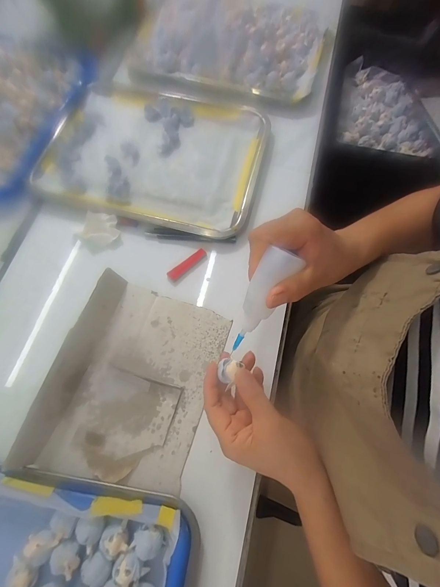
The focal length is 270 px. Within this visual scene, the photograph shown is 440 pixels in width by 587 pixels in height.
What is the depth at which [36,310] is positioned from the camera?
376 mm

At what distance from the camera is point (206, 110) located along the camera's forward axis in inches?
19.18

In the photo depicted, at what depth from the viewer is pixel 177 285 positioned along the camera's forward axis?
0.392 meters

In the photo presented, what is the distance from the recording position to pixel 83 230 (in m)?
0.404

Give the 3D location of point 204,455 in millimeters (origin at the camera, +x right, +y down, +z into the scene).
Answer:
(-19, 190, 321)

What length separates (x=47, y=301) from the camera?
383 mm

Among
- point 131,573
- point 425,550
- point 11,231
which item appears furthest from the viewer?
point 11,231

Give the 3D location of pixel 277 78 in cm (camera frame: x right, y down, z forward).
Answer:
(10.5, -39.7, 50.7)

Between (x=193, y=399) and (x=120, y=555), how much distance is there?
15.7 cm

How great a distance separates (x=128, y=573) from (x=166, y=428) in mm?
129

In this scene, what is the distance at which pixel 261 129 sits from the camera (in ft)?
1.533

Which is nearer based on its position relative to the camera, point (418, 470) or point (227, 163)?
point (418, 470)

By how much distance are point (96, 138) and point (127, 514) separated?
536mm

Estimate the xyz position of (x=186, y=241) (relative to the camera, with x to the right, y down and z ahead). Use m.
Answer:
(-0.051, -0.077, 0.408)

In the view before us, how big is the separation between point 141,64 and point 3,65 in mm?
225

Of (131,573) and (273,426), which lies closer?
(273,426)

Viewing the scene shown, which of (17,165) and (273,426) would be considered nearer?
(273,426)

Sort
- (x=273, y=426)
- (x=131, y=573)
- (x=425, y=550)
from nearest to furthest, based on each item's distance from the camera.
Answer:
(x=425, y=550) → (x=273, y=426) → (x=131, y=573)

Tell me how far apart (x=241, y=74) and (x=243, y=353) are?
0.500 m

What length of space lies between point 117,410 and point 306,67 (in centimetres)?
66.5

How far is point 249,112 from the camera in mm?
476

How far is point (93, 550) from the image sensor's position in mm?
270

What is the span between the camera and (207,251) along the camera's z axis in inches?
15.86
